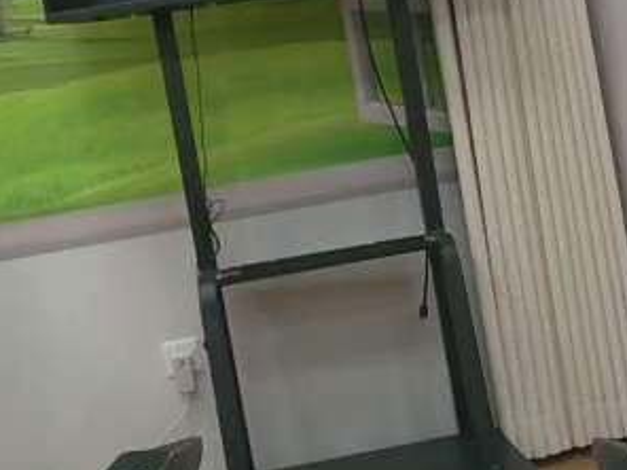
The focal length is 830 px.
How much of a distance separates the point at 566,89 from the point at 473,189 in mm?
317

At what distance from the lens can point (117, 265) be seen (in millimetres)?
1973

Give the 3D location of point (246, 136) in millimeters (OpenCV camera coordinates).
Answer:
(-156, -231, 1987)

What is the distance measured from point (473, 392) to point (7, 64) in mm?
1275

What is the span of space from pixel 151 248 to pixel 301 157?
1.363 feet

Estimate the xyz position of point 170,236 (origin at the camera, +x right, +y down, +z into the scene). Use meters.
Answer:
(-0.335, 0.004, 1.981)

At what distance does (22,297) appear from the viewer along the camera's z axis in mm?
1956

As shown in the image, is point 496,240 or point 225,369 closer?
point 225,369

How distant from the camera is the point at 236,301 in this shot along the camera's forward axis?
1.996m

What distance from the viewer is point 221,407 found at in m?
1.729

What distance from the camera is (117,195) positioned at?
196.6 cm

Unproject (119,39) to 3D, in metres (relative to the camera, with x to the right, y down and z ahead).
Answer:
(-0.444, -0.450, 1.951)

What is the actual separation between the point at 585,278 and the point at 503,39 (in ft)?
1.932

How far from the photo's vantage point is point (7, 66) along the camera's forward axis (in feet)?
6.337

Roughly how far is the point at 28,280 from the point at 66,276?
86 millimetres

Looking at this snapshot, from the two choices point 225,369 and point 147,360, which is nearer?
point 225,369

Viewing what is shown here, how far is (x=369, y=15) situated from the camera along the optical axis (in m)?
2.001

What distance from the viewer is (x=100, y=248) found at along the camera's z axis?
1968 mm

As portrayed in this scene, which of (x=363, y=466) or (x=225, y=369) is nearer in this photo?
(x=225, y=369)

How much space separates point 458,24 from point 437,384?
87.1cm

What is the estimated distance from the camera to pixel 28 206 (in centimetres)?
194.9
